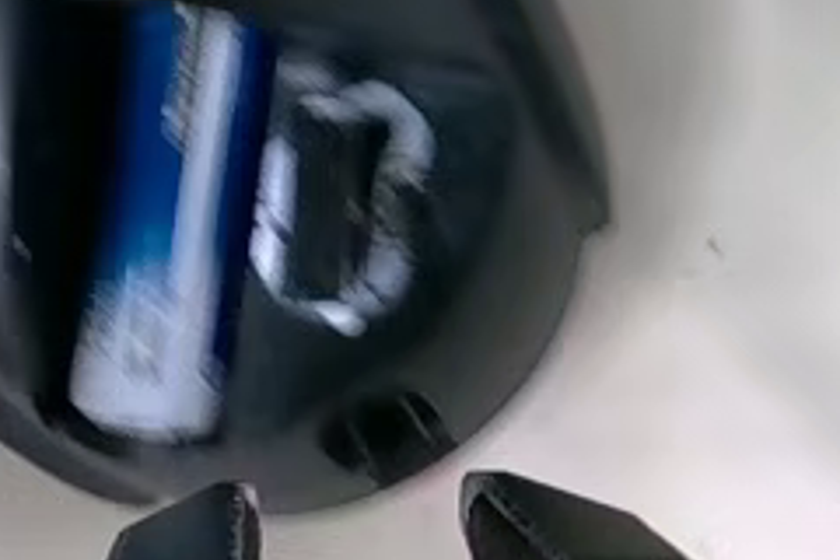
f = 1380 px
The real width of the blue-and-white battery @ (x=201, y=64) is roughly 11 mm.
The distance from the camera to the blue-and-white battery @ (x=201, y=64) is 101 mm.
